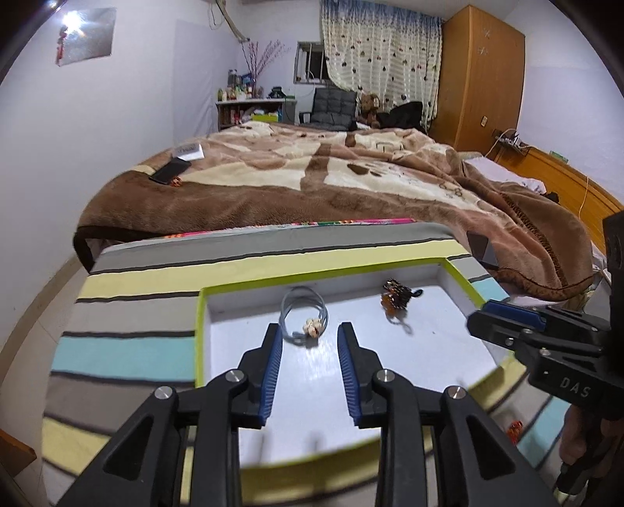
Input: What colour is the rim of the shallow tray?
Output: Lime green
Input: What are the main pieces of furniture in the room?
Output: Bed, wardrobe, chair, shelf unit
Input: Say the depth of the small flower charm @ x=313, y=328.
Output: 20.0 centimetres.
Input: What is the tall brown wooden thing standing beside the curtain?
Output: It is a wooden wardrobe.
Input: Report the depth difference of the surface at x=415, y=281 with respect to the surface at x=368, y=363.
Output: 18.2 centimetres.
